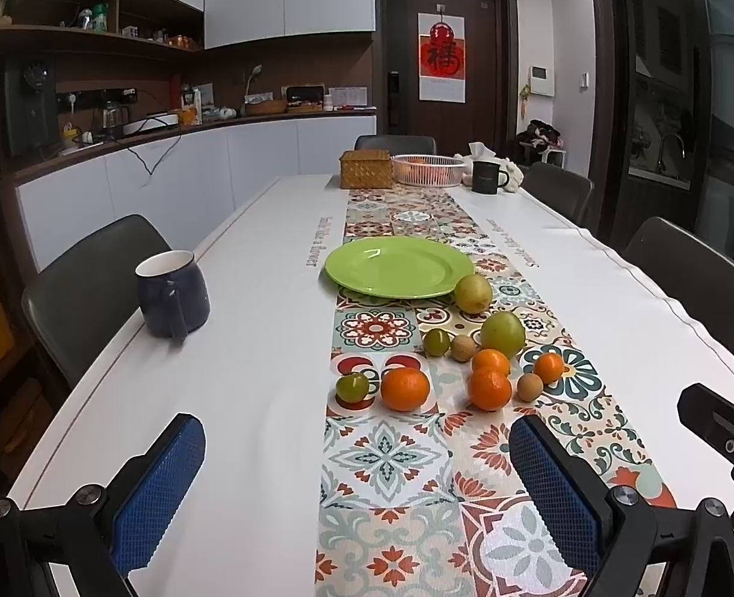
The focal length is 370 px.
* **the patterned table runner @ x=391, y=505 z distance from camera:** 0.23 metres.
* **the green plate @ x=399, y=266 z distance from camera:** 0.57 metres.
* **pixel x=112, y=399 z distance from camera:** 0.31 metres.
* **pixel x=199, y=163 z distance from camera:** 1.61 metres.
